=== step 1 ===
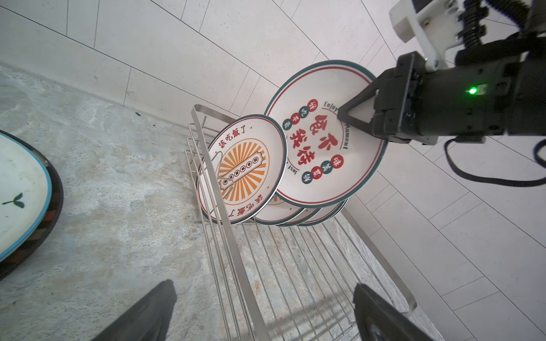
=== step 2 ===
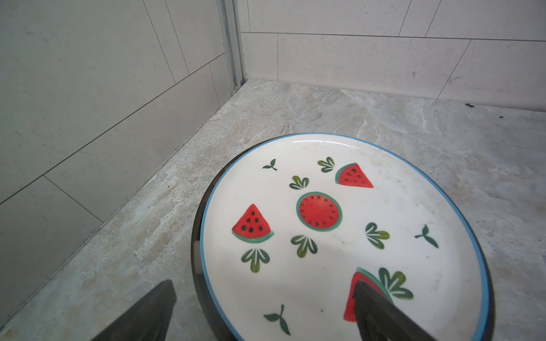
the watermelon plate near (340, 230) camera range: 16.2 centimetres
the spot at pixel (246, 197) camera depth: 18.8 centimetres
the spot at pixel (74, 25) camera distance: 19.7 centimetres
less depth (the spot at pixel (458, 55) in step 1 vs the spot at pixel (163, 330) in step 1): the spot at pixel (163, 330) in step 1
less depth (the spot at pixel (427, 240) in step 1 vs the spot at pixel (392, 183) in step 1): the spot at pixel (427, 240) in step 1
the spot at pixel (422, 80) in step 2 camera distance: 33.9 centimetres
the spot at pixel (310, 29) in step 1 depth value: 48.5 centimetres
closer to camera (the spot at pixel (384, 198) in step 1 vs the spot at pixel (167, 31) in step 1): the spot at pixel (167, 31) in step 1
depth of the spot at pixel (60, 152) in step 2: 20.8 centimetres
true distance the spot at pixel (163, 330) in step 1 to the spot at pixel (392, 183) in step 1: 83.2 centimetres
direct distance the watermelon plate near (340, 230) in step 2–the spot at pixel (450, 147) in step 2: 20.9 centimetres
